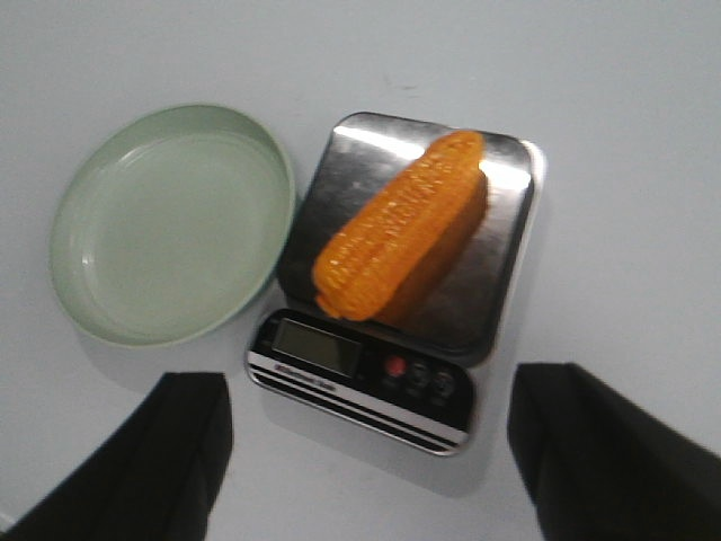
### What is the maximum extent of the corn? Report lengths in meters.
0.118 m

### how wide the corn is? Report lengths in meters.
0.061 m

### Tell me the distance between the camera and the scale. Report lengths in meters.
0.319 m

